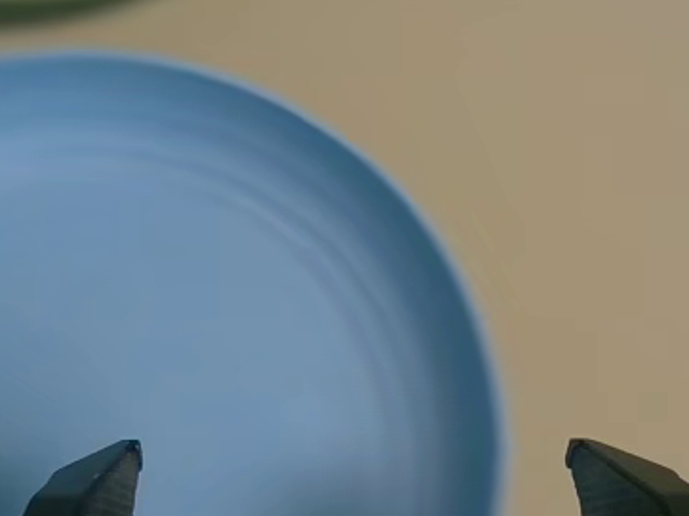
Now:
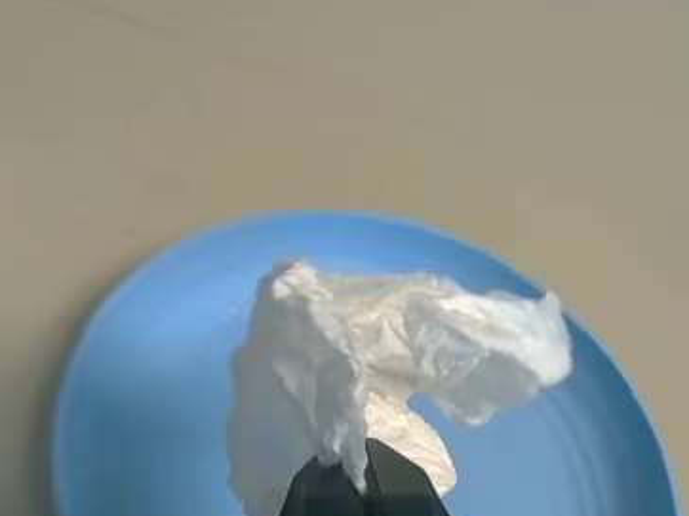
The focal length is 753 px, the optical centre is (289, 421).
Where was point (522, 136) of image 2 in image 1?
out of view
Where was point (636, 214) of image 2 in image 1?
out of view
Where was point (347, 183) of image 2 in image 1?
out of view
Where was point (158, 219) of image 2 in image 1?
out of view
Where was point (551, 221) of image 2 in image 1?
out of view
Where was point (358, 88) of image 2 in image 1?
out of view
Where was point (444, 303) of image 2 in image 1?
out of view
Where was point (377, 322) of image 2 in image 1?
out of view
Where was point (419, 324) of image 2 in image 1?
out of view
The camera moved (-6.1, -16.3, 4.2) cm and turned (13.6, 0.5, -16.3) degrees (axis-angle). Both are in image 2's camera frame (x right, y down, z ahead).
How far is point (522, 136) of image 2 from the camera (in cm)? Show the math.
In image 1: out of view, so can't triangulate
Estimated depth ≈ 37.2 cm
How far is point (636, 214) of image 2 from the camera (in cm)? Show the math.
In image 1: out of view, so can't triangulate
Estimated depth ≈ 35.8 cm
